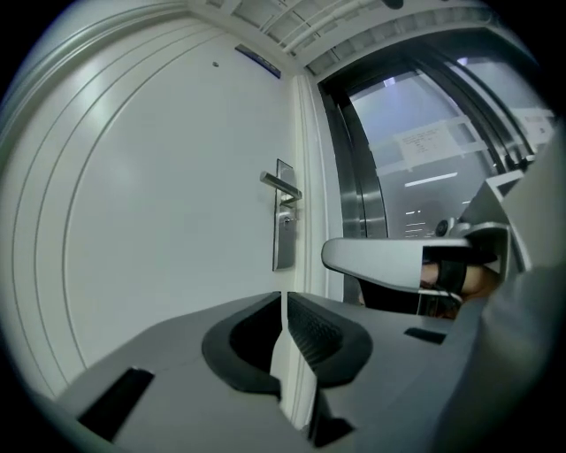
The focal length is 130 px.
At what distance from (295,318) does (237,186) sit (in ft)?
0.947

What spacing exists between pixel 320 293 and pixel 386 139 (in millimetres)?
937

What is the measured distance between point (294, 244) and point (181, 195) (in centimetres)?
30.3

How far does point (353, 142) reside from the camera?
78.0cm

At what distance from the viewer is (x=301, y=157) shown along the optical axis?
46.3 centimetres

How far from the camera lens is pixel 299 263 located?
0.385 m

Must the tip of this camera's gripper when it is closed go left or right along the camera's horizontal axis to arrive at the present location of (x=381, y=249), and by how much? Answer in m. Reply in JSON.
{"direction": "right", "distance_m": 0.049}

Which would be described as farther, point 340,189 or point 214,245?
point 340,189

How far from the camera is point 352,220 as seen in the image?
2.051ft

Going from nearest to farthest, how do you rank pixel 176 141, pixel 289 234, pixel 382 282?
pixel 382 282
pixel 176 141
pixel 289 234

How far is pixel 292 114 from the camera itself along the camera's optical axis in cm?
53.0

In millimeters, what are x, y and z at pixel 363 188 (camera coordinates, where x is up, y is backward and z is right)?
(224, -695, 467)

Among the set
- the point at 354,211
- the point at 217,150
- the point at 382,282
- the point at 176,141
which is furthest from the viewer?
the point at 354,211

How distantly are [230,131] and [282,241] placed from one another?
331 millimetres

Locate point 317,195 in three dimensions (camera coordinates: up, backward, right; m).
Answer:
(0.107, -0.454, 0.116)

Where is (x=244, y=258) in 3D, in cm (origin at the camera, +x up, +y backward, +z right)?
(-7.2, -28.5, -8.7)

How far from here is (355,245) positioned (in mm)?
80

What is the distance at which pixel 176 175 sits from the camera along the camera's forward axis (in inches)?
8.06

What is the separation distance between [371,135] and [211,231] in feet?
3.427

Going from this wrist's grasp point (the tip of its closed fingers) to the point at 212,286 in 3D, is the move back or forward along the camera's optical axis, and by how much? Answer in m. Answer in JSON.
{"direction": "forward", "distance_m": 0.119}

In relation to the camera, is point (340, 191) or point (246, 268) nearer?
point (246, 268)

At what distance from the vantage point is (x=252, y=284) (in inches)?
11.35

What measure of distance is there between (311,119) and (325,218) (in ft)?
1.669

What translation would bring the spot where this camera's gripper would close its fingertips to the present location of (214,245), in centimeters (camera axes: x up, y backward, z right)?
(1.6, -13.4, -14.4)

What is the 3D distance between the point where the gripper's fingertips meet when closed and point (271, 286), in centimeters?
23.8

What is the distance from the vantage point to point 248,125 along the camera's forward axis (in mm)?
344

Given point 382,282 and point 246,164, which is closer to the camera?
point 382,282
